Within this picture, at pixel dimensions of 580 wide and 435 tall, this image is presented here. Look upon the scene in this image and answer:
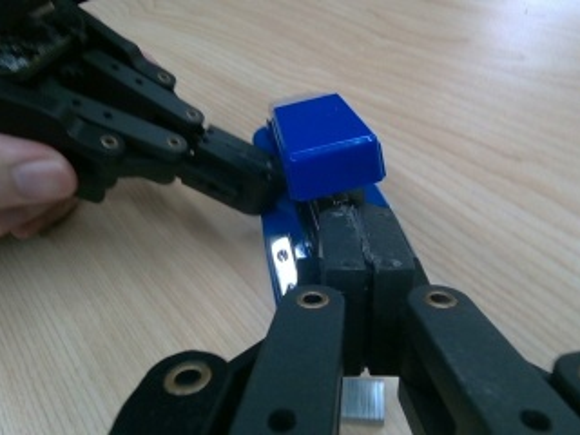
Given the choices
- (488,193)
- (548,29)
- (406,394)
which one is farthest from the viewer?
(548,29)

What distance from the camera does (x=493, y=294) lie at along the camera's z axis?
0.14 m

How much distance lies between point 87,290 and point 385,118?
17.7 cm

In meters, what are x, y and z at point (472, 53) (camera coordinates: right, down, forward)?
(0.126, -0.113, 0.261)

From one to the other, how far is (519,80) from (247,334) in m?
0.22

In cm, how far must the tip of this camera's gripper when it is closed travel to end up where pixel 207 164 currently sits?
7.0

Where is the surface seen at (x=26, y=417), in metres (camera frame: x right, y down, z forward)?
(-0.093, 0.071, 0.146)

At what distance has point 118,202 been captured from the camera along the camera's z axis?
0.22 m

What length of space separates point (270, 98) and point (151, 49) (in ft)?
0.48

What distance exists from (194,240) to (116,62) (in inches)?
3.17

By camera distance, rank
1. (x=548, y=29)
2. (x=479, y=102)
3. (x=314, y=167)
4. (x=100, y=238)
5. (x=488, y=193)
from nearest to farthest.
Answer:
(x=314, y=167)
(x=488, y=193)
(x=100, y=238)
(x=479, y=102)
(x=548, y=29)

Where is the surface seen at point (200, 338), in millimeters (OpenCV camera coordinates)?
(-34, 46, 155)

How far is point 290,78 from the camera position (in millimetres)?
274

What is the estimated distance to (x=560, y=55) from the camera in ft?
0.80

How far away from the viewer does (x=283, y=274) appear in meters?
0.14

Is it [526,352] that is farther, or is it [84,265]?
[84,265]

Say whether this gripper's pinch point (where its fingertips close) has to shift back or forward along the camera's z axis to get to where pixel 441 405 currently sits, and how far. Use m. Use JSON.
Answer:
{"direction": "back", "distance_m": 0.051}

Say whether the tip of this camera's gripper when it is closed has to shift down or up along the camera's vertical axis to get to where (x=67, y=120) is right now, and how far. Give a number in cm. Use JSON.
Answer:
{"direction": "up", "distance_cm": 3.7}

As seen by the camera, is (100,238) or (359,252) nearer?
(359,252)

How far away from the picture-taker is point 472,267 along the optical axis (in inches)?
6.05

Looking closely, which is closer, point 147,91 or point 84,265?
point 147,91

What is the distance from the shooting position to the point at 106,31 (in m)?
0.16

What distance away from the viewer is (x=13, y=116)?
0.410 feet

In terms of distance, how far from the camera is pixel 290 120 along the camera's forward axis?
0.14 m

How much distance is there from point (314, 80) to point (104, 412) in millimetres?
220

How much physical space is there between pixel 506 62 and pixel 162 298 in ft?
0.82

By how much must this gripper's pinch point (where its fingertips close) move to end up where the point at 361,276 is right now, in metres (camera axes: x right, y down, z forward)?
(-0.005, 0.005, -0.039)
